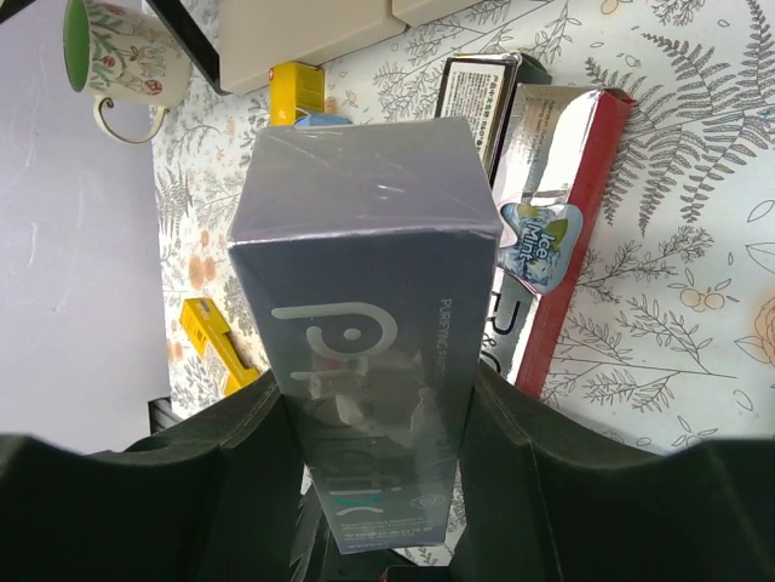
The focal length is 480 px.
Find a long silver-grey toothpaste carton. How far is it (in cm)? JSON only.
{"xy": [367, 224], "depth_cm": 7.4}
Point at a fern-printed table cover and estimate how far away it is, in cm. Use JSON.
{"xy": [662, 366], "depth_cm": 25.2}
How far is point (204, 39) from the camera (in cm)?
47.6
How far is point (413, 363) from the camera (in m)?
0.10
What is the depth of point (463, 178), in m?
0.08
